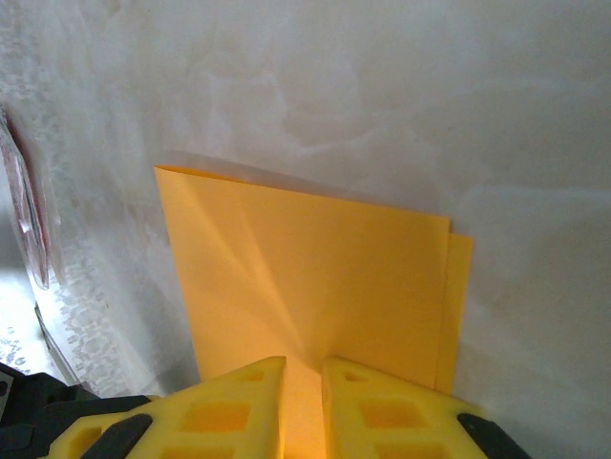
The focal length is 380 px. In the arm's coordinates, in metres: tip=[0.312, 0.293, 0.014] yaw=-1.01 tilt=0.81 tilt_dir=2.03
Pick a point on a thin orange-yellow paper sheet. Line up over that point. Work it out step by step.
Thin orange-yellow paper sheet: pixel (300, 276)
Going straight down, the gripper lands at: (317, 369)
Offset right in the picture ≈ -0.005 m
Offset up in the picture ≈ 0.024 m
Picture right, in the arm's axes = (cos(yaw), sin(yaw)) = (cos(-1.01), sin(-1.01)) = (0.532, -0.847)
Picture up, in the arm's axes = (-sin(yaw), cos(yaw)) = (0.847, 0.532)
Move = offset right × picture right + offset up × picture up = -0.005 × (0.532, -0.847) + 0.024 × (0.847, 0.532) = (0.018, 0.017) m
Target = tip + move = (0.312, 0.293) + (0.018, 0.017) = (0.330, 0.310) m
Distance to move = √(0.018² + 0.017²) = 0.025 m
Lined up before moving (within 0.02 m)? 0.025 ≥ 0.02, so no
